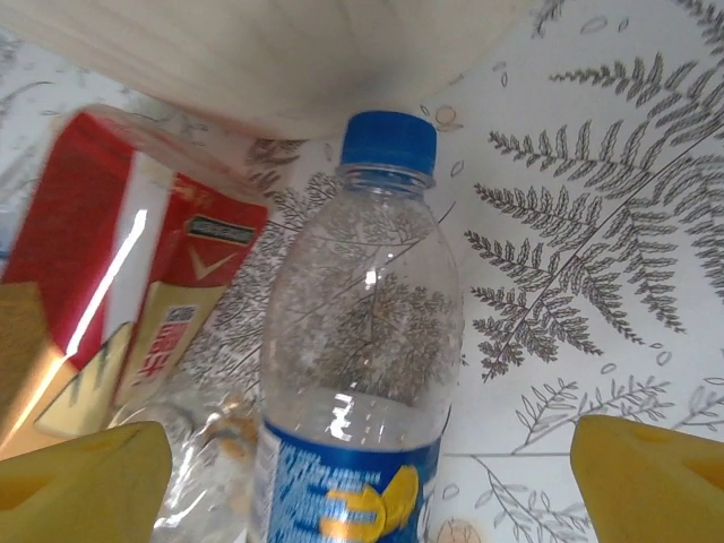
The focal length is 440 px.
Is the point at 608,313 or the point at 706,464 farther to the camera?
the point at 608,313

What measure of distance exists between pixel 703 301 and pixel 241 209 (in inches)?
6.23

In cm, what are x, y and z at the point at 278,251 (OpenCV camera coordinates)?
(-3.7, -0.8, 18.9)

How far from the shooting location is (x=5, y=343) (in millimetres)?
147

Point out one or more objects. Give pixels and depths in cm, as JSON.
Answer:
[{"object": "bin wall", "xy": [283, 57], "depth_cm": 11.8}]

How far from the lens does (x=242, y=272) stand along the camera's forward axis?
0.20 metres

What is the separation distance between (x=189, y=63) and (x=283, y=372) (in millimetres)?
87

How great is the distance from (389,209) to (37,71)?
0.24 metres

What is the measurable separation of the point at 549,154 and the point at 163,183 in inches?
5.14

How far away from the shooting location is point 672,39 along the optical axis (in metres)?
0.15

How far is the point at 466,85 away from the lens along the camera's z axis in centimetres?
16.8

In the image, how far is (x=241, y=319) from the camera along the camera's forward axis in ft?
0.64

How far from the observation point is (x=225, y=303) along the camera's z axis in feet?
0.64

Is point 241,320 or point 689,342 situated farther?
point 241,320

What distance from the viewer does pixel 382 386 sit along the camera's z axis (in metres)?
0.12

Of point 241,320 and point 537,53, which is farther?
point 241,320

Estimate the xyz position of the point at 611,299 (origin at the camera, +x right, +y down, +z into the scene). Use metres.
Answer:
(0.083, 0.010, 0.149)

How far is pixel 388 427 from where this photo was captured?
0.12m
